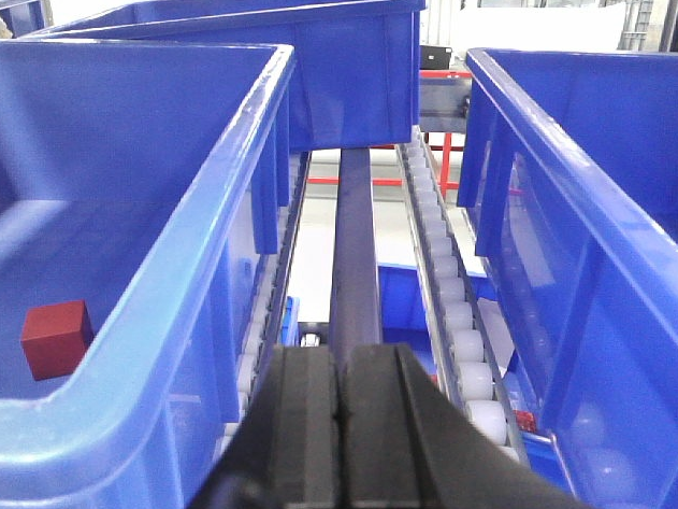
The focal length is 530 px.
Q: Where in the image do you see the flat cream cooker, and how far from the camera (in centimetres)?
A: I can't answer that: there isn't a flat cream cooker in the photo.
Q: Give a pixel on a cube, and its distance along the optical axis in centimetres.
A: (x=55, y=338), 34.4cm
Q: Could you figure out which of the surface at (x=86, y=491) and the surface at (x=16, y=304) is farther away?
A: The surface at (x=16, y=304).
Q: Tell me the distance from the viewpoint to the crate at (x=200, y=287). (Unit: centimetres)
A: 18.3cm.
